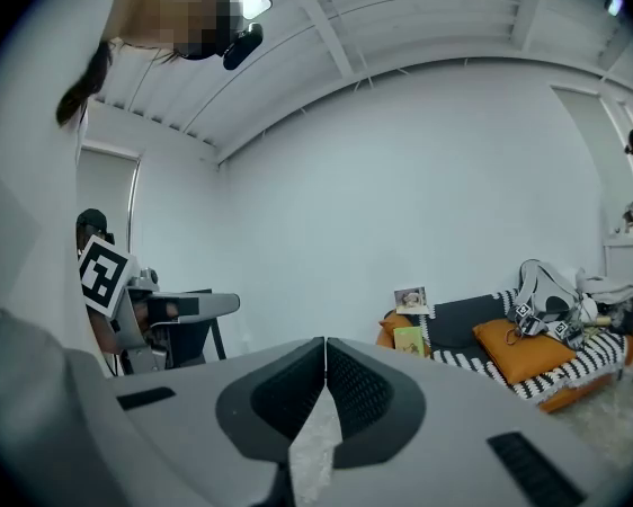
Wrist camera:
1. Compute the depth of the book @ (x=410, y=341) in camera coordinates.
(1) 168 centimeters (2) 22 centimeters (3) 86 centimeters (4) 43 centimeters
(3)
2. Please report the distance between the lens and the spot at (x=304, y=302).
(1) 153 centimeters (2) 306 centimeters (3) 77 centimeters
(1)
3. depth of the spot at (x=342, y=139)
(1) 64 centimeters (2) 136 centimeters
(2)
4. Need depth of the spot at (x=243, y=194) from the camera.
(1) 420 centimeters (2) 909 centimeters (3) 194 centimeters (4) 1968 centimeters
(3)
